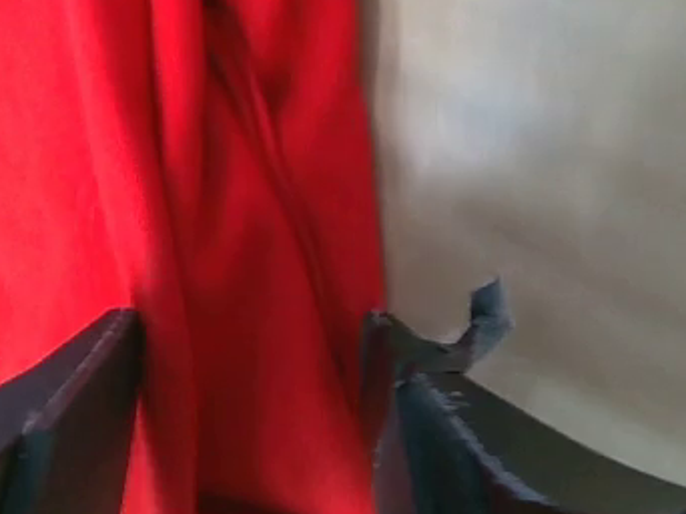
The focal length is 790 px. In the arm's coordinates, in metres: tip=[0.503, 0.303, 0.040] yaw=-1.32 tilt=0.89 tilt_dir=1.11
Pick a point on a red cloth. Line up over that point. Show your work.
Red cloth: at (119, 41)
Where the gripper would land: (247, 324)
Gap right in the image ≈ -0.015 m
Gap up in the image ≈ 0.052 m
Image right, in the arm's axes = (cos(yaw), sin(yaw)) = (cos(-1.32), sin(-1.32)) = (0.248, -0.969)
Image up, in the arm's axes = (-sin(yaw), cos(yaw)) = (0.969, 0.248)
Move = gap right · image right + gap up · image up = -0.015 · (0.248, -0.969) + 0.052 · (0.969, 0.248) = (0.047, 0.027) m
Target = tip + move = (0.503, 0.303) + (0.047, 0.027) = (0.550, 0.330) m
Length of the move = √(0.047² + 0.027²) = 0.054 m
Already lined up (within 0.02 m)? 0.054 ≥ 0.02, so no
